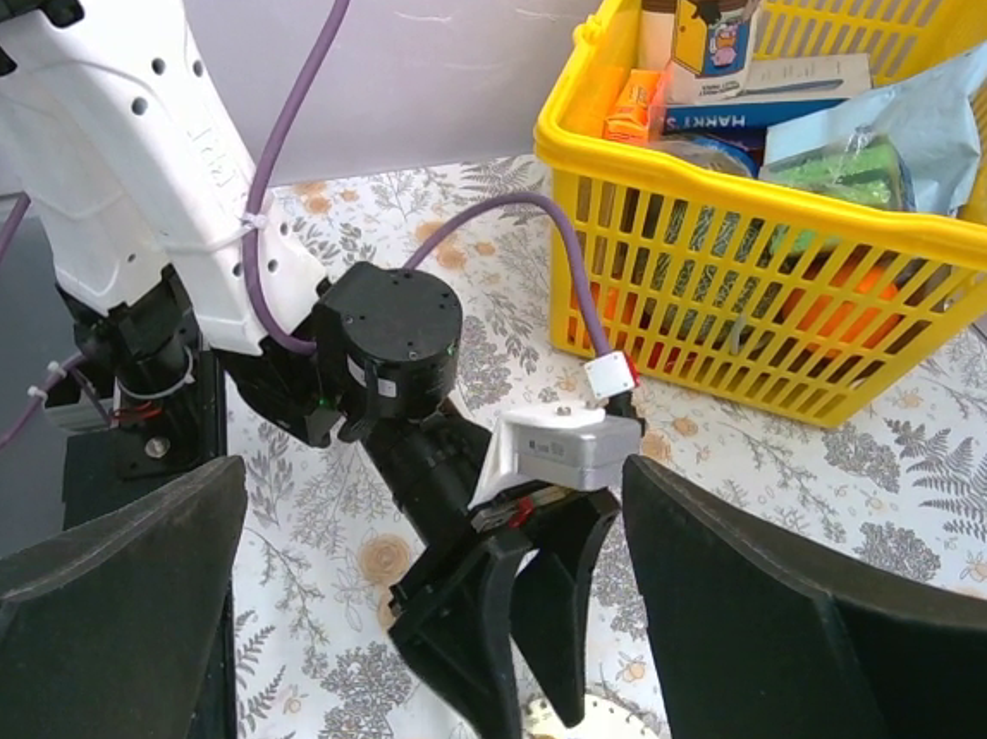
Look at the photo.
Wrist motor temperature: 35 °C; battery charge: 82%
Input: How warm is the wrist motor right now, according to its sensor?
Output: 35 °C
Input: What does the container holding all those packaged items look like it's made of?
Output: Yellow plastic
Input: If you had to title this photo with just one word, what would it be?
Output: Reaching
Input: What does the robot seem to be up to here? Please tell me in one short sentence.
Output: A robot arm seems to be reaching its gripper down toward a pale round object on the table.
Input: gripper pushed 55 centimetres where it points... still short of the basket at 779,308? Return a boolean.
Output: False
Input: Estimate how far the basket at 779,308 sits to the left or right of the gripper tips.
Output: 24 centimetres to the right, approximately.
